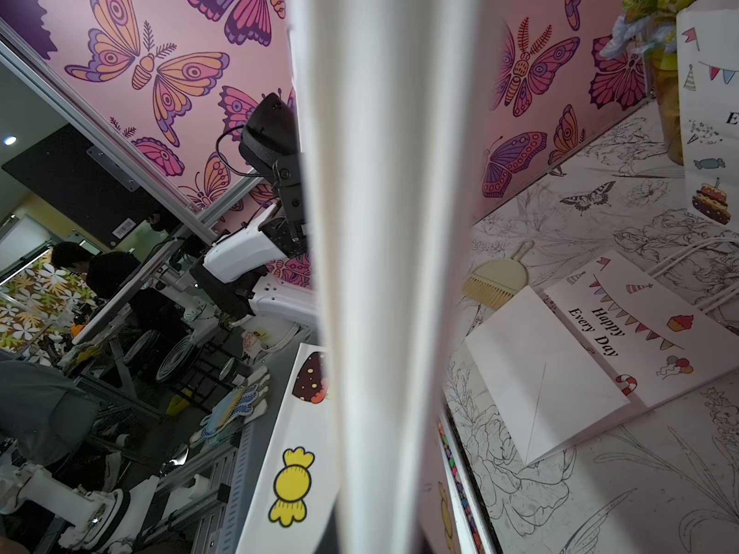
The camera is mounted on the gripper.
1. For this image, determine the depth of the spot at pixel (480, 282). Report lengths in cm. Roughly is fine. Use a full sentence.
The z-distance from the camera to the spot at pixel (480, 282) is 63 cm.
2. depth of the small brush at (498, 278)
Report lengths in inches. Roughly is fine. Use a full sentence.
The distance between the lens and the small brush at (498, 278) is 24 in.
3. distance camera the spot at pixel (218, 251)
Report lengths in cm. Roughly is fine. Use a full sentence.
From the viewpoint of this photo, the spot at pixel (218, 251) is 54 cm away.
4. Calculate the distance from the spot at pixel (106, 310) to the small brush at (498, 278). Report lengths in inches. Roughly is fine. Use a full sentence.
Between the spot at pixel (106, 310) and the small brush at (498, 278), the distance is 34 in.
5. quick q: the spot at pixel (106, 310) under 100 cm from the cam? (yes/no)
Yes
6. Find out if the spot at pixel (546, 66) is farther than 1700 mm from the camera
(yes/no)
No
